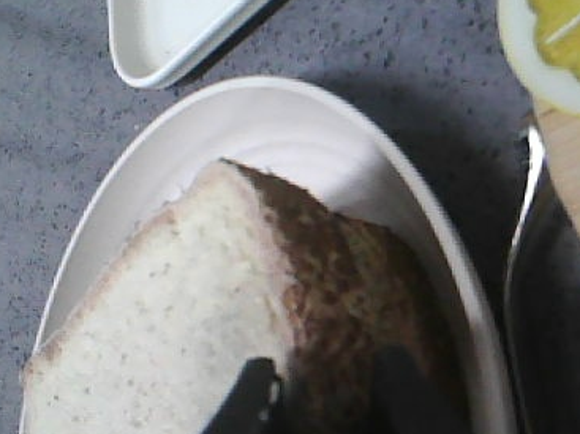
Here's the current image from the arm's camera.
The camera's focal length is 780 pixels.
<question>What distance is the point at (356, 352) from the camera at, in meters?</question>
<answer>Looks like 0.115 meters.</answer>
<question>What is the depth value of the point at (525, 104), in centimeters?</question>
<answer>Estimated at 17.4 centimeters.</answer>
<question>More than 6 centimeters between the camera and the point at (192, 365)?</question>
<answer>Yes</answer>
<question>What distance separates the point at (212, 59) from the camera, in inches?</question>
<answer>About 11.0 inches from the camera.</answer>
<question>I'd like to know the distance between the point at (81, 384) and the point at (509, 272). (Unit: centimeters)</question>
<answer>10.6 centimeters</answer>
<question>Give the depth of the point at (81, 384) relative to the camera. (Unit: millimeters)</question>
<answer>It's about 193 millimeters away.</answer>
